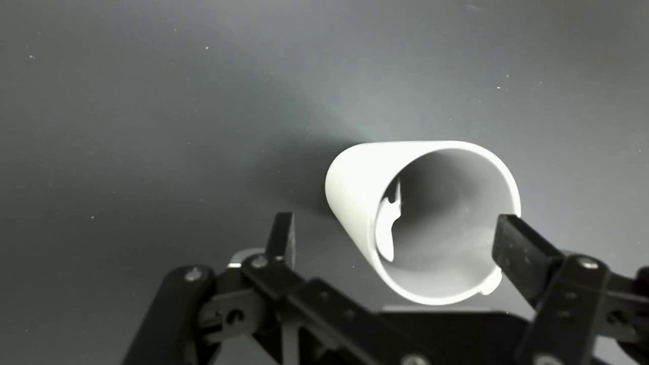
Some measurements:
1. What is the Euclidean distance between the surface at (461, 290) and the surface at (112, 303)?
It comes to 248 mm.
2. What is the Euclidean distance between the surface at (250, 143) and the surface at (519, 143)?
It comes to 241 mm.
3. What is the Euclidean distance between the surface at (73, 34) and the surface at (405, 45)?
It comes to 236 mm.
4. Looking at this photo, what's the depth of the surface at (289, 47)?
I'd estimate 279 mm.
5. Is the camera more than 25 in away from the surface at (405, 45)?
no
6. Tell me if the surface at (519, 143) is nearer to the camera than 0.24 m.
no
